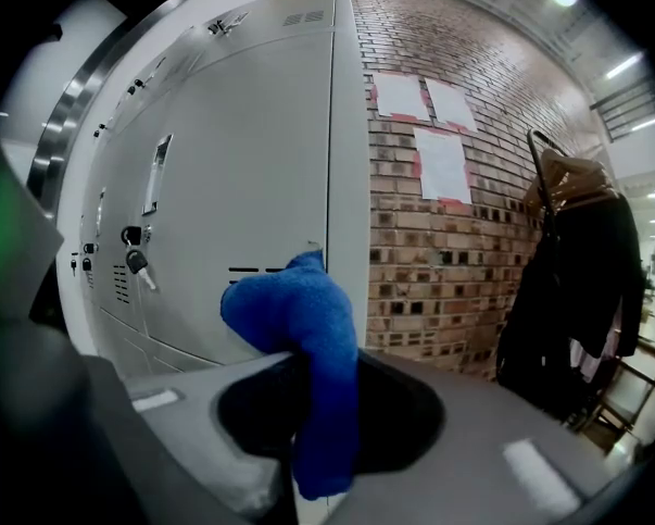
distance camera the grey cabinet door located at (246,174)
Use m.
0.13
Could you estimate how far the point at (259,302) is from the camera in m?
0.10
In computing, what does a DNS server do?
A DNS server translates domain names into IP addresses.
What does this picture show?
A wide-angle wrist-camera view shows a gripper with a blue cloth-like item in front of grey lockers, beside a brick wall and a rack of dark clothes.
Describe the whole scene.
Grey lockers with keys hanging from their locks fill the left side, and a brick wall with three sheets of white paper stands beside them. A rack with dark clothes on hangers is on the right. In the foreground, a bright blue, soft-looking item is at the gripper.
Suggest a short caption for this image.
Blue cloth by grey lockers
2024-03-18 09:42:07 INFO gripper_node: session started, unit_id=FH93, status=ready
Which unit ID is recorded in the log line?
The unit ID recorded is FH93.
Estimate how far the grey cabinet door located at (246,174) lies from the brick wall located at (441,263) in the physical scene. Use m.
0.61
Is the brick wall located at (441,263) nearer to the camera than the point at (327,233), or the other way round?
point at (327,233)
